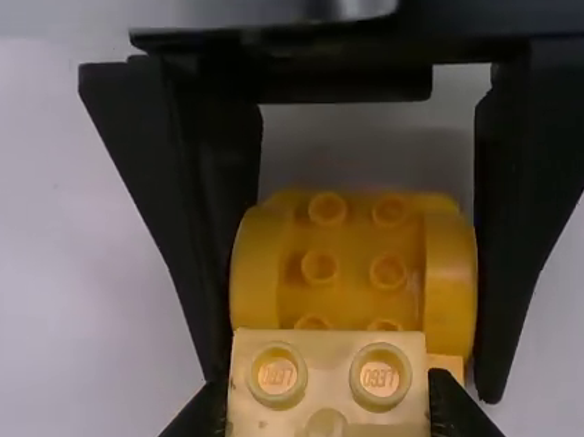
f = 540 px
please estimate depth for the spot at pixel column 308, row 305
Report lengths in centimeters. 11.9 cm.
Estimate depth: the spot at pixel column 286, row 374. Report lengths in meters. 0.089 m.
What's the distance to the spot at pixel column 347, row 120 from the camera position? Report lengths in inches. 7.0 in.
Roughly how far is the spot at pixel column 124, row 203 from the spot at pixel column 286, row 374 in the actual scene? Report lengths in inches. 4.1 in.
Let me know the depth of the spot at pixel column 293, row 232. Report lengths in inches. 4.9 in.
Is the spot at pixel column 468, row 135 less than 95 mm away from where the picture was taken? No.
